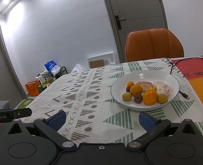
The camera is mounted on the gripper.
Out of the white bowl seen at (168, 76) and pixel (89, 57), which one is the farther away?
Pixel (89, 57).
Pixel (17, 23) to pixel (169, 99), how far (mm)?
2907 mm.
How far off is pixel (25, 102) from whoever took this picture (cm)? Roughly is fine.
222 cm.
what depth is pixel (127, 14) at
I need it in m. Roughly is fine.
1.48 m.
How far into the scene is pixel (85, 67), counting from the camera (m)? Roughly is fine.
2.00 m.
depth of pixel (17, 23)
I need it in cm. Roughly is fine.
177 cm.
